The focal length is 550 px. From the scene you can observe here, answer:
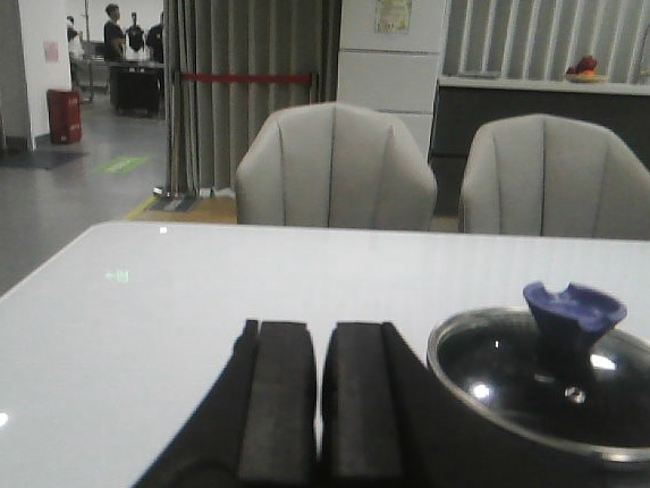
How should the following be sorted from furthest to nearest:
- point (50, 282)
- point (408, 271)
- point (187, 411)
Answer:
1. point (408, 271)
2. point (50, 282)
3. point (187, 411)

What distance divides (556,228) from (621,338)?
1050mm

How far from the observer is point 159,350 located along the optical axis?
540 mm

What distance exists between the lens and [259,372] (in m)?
0.096

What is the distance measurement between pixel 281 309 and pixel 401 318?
0.446 feet

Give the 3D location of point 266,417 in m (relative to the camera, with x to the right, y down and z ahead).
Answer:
(-0.009, 0.026, 0.086)

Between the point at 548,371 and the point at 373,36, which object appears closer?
the point at 548,371

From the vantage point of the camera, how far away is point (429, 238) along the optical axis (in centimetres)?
91.3

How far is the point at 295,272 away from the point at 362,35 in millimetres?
2635

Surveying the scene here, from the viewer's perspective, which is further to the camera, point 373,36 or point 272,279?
point 373,36

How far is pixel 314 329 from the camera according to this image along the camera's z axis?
597mm

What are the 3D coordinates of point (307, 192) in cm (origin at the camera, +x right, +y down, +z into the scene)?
(-4.2, -12.9, 138.1)

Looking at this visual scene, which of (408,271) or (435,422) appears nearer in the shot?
(435,422)

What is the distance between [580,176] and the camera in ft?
4.470

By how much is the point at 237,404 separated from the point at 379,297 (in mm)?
604

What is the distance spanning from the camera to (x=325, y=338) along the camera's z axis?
58.0 cm

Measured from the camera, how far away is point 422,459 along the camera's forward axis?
0.074 meters

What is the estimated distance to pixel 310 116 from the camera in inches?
54.18

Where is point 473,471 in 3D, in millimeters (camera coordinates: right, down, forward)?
(19, 28, 71)

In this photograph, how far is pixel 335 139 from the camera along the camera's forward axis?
139.6 centimetres

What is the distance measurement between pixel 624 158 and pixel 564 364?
45.42 inches

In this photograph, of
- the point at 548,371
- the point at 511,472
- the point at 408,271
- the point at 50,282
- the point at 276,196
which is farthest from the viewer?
the point at 276,196

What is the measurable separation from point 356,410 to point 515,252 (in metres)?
0.828
